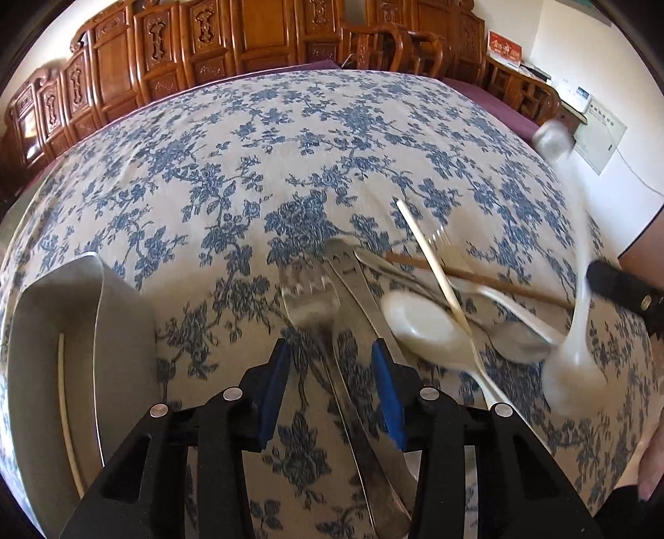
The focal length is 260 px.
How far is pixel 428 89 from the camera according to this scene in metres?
0.381

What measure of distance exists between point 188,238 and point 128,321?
0.083 metres

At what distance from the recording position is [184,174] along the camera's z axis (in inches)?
7.93

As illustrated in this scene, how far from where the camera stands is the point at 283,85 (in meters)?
0.341

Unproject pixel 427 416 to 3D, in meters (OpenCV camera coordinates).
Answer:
(0.030, 0.042, 0.068)

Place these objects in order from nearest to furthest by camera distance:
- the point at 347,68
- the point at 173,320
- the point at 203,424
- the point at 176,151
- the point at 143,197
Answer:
the point at 203,424 < the point at 173,320 < the point at 143,197 < the point at 176,151 < the point at 347,68

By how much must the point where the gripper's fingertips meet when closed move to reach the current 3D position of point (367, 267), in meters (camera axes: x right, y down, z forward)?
(0.022, -0.044, 0.026)

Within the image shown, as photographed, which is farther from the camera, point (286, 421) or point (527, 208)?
point (527, 208)

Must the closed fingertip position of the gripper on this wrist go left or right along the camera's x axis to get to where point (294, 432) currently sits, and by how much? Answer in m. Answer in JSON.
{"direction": "left", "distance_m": 0.018}

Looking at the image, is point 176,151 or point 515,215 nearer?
point 515,215

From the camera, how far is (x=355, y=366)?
12.6 cm

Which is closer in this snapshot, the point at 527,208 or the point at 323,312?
the point at 323,312

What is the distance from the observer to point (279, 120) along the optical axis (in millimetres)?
257

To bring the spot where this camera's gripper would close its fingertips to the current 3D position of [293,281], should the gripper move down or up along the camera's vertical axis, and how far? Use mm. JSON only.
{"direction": "up", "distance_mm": 35}

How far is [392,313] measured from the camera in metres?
0.133

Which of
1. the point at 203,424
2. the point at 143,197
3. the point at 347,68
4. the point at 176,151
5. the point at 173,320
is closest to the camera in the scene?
the point at 203,424

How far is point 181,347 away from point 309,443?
0.088 m

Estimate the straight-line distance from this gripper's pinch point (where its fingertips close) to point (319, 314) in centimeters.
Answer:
1.9

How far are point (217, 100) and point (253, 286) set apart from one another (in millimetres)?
374

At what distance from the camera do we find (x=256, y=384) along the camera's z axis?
0.086 m

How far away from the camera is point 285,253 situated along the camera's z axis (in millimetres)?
159

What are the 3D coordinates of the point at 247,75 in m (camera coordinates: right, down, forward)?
(-0.328, -0.814, 0.716)

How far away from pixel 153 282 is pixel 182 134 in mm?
232

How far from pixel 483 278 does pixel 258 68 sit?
45.86 inches

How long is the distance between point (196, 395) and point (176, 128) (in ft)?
1.140

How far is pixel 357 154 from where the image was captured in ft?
0.725

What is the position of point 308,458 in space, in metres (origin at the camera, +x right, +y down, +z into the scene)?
(-0.011, 0.085, 0.102)
